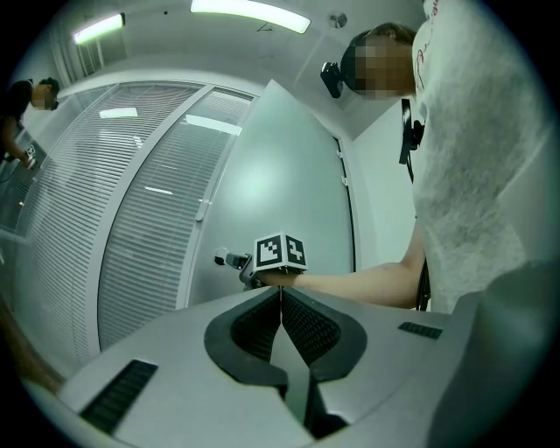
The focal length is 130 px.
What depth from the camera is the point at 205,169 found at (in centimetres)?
58.1

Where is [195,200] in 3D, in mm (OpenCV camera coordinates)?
(-378, -101, 529)

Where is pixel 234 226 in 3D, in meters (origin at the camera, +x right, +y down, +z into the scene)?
(-0.203, 0.012, 0.563)

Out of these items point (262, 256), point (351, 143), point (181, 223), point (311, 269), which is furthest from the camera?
point (351, 143)

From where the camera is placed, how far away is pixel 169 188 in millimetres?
493

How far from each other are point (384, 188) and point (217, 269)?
1244mm

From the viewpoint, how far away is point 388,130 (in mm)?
873

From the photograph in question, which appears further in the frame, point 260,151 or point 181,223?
point 260,151

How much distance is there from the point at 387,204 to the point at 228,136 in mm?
1184

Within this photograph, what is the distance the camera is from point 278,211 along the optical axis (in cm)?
66.3

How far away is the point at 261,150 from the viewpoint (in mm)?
728

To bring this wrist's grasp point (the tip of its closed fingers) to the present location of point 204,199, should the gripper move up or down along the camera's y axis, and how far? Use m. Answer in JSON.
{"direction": "up", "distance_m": 0.159}

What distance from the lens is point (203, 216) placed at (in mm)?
521

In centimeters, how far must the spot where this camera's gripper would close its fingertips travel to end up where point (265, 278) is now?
14.1

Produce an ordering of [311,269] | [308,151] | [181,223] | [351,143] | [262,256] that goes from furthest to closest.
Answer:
[351,143] → [308,151] → [311,269] → [181,223] → [262,256]

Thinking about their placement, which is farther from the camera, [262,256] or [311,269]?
[311,269]

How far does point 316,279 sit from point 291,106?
1.482 m

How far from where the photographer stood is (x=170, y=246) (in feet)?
1.458

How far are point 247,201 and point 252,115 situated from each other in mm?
710

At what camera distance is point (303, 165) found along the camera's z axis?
0.826 m

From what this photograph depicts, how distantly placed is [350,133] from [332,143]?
0.594m

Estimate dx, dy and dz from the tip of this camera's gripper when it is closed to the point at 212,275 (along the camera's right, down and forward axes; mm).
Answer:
(-281, 155, 367)

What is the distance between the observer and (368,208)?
94.9 cm

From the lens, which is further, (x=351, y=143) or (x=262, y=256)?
(x=351, y=143)

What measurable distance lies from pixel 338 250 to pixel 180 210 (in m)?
0.842

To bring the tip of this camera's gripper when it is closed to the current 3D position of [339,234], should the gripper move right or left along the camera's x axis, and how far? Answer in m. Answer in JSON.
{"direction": "right", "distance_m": 0.356}

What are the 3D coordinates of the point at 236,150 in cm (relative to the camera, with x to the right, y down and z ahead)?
(-24.3, -40.6, 66.5)
